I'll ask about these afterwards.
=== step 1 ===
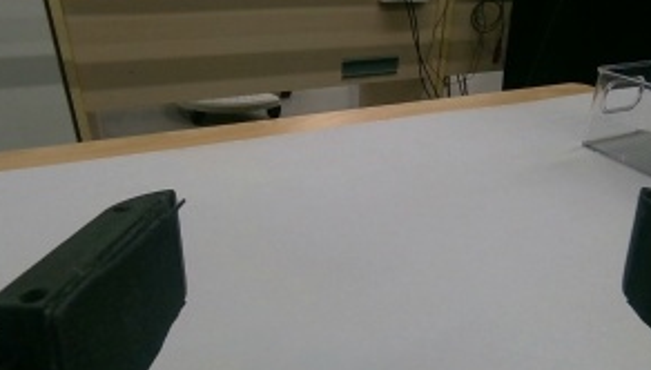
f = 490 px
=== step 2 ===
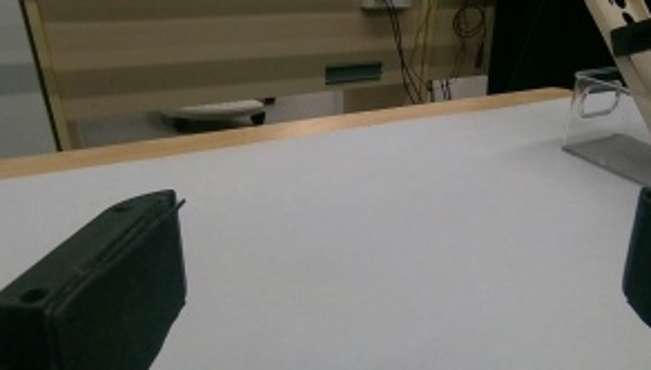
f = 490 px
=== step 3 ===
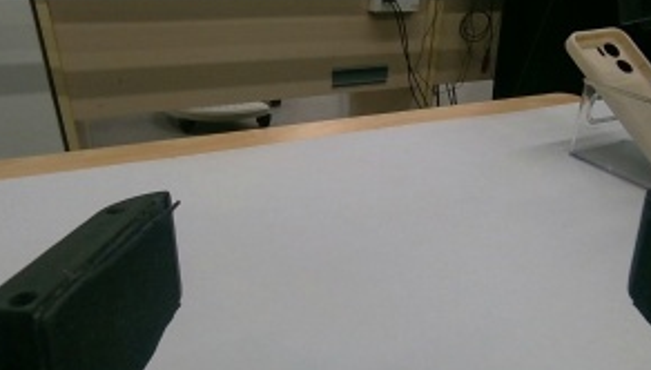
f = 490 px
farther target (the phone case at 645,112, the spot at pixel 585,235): The phone case at 645,112.
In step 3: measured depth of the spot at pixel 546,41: 132.8cm.
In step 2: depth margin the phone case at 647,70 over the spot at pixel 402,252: 8.6cm.
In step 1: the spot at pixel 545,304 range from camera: 25.0cm.
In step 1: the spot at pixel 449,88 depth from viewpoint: 174.3cm.
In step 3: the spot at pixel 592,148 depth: 43.9cm.
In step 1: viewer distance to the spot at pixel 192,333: 23.4cm.
